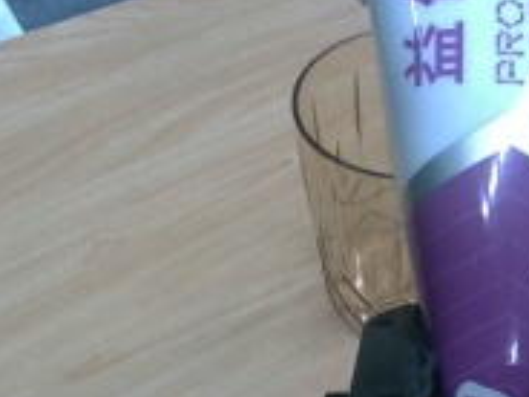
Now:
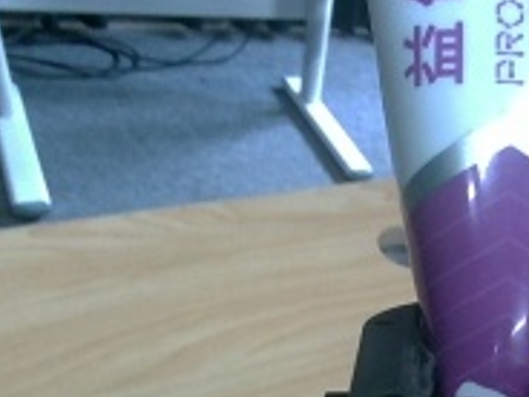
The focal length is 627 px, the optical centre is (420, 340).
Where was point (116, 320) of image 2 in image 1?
[99, 111]
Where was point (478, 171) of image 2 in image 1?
moved
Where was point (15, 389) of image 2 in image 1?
[18, 185]
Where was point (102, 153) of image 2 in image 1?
hidden
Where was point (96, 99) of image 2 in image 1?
out of view
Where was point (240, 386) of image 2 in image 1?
[230, 148]
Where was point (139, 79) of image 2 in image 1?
out of view
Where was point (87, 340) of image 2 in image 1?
[75, 133]
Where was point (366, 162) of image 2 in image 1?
out of view
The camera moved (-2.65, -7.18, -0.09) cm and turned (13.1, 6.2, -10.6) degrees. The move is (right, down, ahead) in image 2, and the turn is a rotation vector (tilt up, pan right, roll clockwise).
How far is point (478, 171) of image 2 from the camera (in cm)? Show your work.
Same point in image 1: it moved, so can't triangulate
Depth ~ 8.2 cm
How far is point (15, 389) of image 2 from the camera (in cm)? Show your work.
Same point in image 1: (18, 185)
Lens distortion: small
Corrected for the turn = (18, 185) rotated by (-13.1, -6.2, 10.6) degrees = (-40, 246)
Shift in y = 246 - 389 = -143 px
Pixels from centre = 246 - 340 = -94 px
Depth = (focal length * move down - pixels from centre * move ahead) / shift = (627 * (-7.18) - (-94) * (-0.09)) / (-143) = (-4501.86 - 8.46) / (-143) = -4510.32 / (-143) = 31.5 cm
